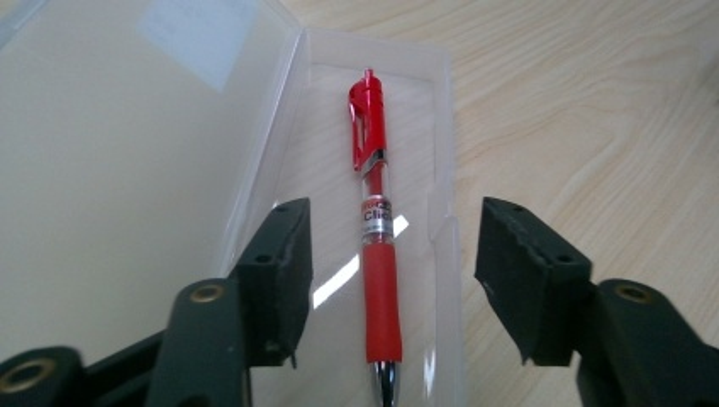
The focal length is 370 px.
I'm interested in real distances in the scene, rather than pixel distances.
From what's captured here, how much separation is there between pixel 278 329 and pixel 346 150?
0.11 m

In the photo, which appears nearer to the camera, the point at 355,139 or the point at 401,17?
the point at 355,139

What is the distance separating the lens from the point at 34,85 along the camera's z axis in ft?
0.29

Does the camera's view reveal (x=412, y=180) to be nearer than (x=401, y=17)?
Yes

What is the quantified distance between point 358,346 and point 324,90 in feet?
0.40

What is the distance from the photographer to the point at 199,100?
0.413ft

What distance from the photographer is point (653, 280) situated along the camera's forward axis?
0.487 ft

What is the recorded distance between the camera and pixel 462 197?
0.16 metres

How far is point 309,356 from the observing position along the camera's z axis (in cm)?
12.0

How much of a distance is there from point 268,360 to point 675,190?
0.661 ft

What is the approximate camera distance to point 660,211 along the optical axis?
16.8 cm

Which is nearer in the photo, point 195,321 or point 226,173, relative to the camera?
point 195,321

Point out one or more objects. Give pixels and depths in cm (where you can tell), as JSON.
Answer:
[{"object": "clear plastic case", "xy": [429, 77]}, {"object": "red click pen", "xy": [377, 229], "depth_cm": 13.6}]

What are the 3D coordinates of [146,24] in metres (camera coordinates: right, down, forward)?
(-0.066, -0.056, 0.114)

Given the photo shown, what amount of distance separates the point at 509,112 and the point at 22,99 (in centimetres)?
19.0

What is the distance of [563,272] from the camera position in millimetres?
69

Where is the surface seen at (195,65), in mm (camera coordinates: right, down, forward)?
(-56, -48, 126)

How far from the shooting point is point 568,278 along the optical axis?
69mm
